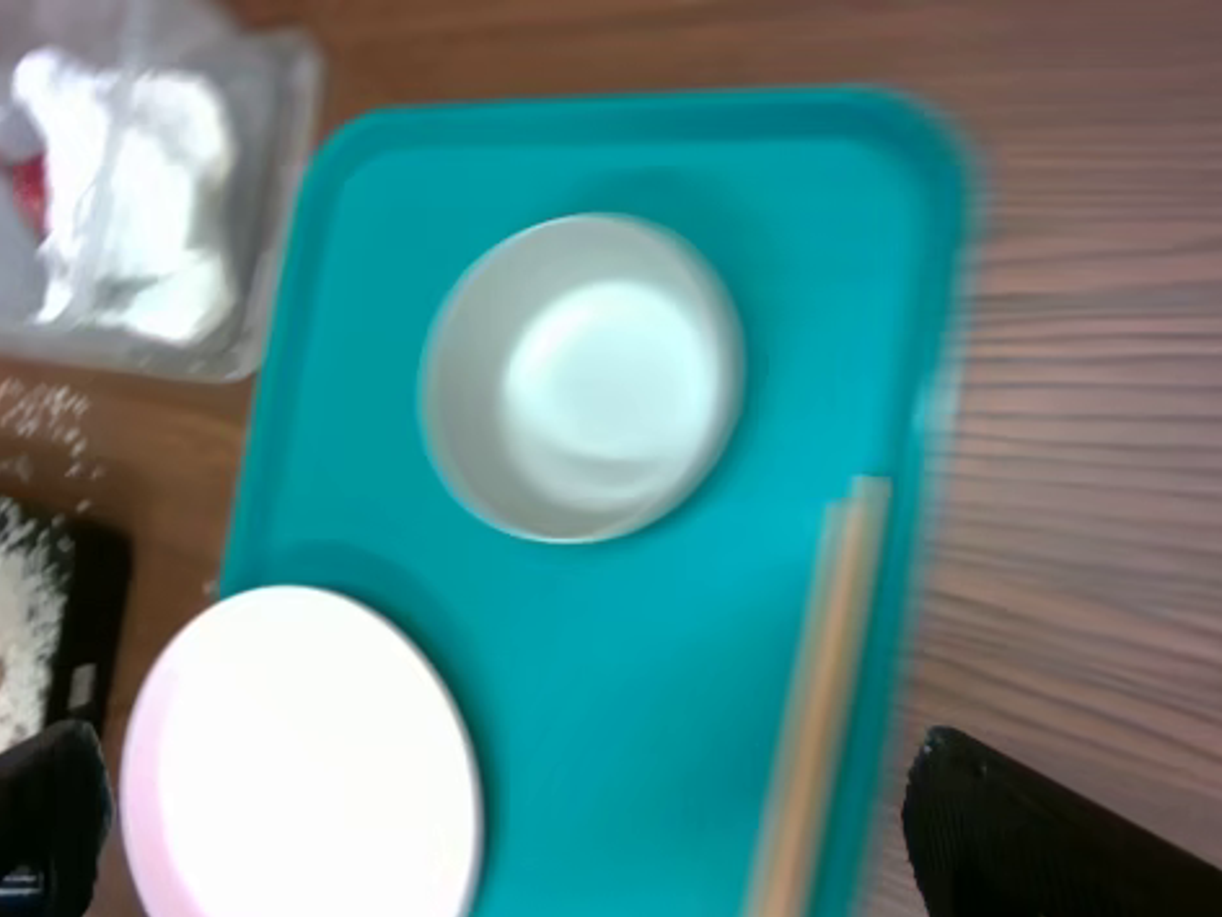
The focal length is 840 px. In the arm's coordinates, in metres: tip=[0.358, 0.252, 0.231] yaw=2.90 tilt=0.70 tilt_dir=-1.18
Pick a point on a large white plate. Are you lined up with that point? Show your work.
Large white plate: at (299, 788)
Spot straight below the gripper: (793, 627)
Offset right in the image ≈ -0.220 m
Offset up in the image ≈ -0.082 m
Image right, in the arm's axes = (cos(yaw), sin(yaw)) = (cos(2.90), sin(2.90)) = (-0.971, 0.239)
Image up, in the arm's axes = (-sin(yaw), cos(yaw)) = (-0.239, -0.971)
Move = offset right × image right + offset up × image up = -0.220 × (-0.971, 0.239) + (-0.082) × (-0.239, -0.971) = (0.233, 0.027) m
Target = tip + move = (0.358, 0.252) + (0.233, 0.027) = (0.591, 0.279) m
Length of the move = √(0.233² + 0.027²) = 0.235 m
Lined up (within 0.02 m)? 0.235 ≥ 0.02, so no
